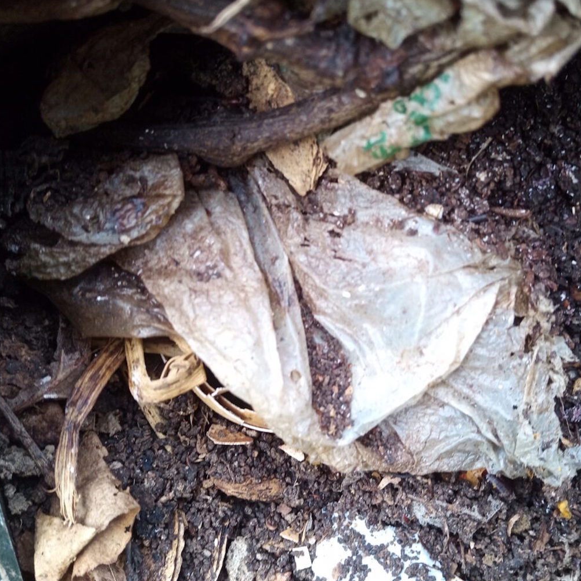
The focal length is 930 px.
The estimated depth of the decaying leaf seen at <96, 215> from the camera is 274 mm.
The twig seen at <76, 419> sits 292 mm from the camera.
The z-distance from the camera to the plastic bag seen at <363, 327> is 289 mm.
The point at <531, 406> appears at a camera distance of 296 mm.
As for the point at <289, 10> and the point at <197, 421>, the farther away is the point at <197, 421>.
